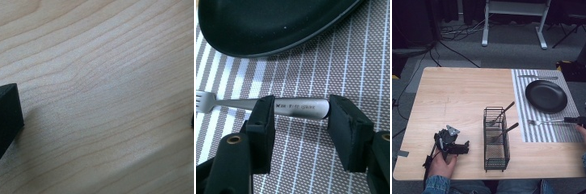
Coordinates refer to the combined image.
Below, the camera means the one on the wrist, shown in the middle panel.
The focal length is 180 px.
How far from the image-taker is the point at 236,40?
175mm

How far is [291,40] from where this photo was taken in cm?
13.5

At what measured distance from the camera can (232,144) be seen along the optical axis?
6.5 cm

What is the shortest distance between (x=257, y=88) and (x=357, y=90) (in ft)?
0.294

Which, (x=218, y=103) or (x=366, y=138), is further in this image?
(x=218, y=103)

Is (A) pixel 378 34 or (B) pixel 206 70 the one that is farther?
(B) pixel 206 70

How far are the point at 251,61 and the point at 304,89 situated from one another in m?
0.070

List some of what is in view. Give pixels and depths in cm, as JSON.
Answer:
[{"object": "silver fork", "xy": [299, 107], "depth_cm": 10.4}, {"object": "black plate", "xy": [278, 20], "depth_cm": 16.9}]

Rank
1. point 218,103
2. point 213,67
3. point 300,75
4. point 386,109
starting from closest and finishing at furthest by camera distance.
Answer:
point 386,109
point 300,75
point 218,103
point 213,67

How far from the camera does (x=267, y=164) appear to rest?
0.075 meters

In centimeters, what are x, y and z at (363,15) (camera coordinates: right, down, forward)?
(5.6, -6.5, 14.2)

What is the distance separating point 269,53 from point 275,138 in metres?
0.069

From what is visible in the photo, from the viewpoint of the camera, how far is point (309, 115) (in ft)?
0.329

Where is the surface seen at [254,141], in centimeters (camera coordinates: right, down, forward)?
(-1.6, 1.8, 7.2)

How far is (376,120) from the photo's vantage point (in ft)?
0.387

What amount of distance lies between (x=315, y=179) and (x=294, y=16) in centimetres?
13.8

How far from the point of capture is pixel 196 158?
0.582ft

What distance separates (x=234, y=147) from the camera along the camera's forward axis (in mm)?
63
